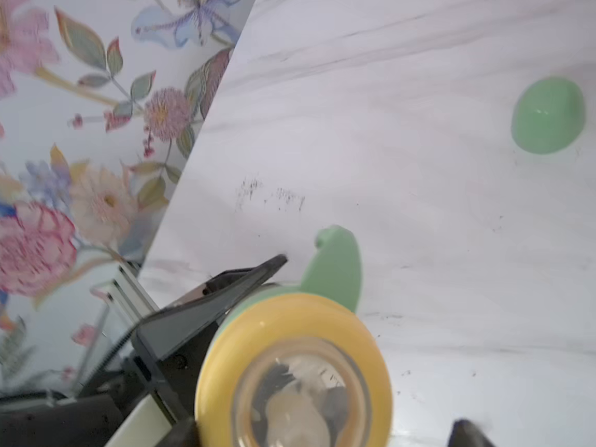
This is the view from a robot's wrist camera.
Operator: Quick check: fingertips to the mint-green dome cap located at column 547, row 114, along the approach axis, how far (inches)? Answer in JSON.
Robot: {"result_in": 9.9}
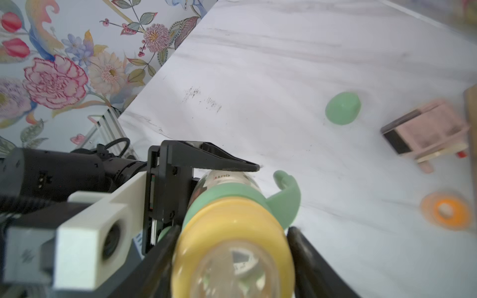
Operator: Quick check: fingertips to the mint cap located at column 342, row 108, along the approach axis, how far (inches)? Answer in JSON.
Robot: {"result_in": 9.9}
